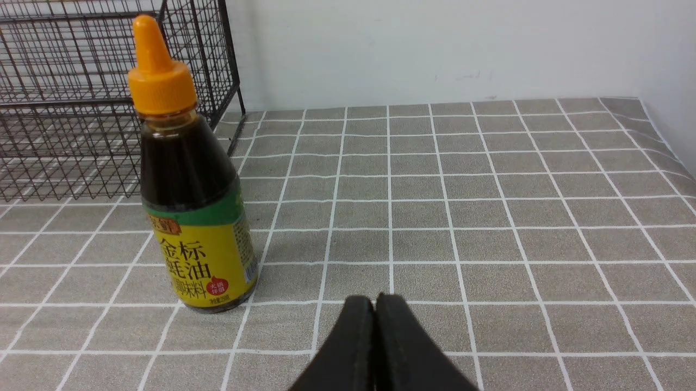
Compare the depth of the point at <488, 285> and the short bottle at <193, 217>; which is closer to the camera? the short bottle at <193, 217>
